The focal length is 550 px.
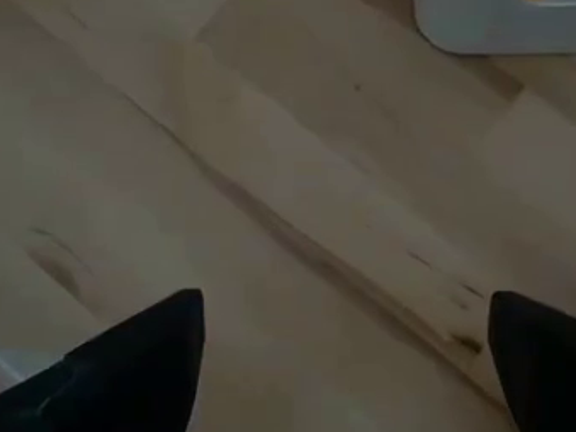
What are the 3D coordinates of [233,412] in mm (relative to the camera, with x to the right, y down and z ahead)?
(-26, 93, 261)

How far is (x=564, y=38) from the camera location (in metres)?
0.27

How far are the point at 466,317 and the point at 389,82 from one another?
12.5 centimetres

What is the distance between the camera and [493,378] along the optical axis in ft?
0.87

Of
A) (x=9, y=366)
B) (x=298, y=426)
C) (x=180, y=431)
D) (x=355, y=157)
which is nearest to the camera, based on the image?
(x=180, y=431)

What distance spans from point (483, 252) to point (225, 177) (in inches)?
5.29

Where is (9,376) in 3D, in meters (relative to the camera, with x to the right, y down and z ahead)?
(-0.095, 0.055, 0.188)

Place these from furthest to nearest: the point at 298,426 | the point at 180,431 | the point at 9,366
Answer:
the point at 298,426 → the point at 9,366 → the point at 180,431

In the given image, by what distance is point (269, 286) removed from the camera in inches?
10.64

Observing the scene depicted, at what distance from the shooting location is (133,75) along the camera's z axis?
286 mm

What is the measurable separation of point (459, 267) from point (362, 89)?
10.3cm

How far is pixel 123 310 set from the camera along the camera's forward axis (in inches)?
10.55

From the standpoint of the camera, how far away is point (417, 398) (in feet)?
0.86

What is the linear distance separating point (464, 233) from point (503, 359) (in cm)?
18.6

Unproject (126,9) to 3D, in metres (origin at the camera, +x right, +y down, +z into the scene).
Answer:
(-0.085, -0.109, 0.292)

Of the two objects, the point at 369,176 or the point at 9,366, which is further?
the point at 369,176

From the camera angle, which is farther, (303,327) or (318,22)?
(318,22)

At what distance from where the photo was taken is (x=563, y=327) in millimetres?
86

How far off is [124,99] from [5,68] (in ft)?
0.21

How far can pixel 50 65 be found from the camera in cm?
28.7

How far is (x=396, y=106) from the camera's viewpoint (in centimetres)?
28.5

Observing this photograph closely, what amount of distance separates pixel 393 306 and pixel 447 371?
4.0 centimetres

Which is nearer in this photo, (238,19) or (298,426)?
(298,426)
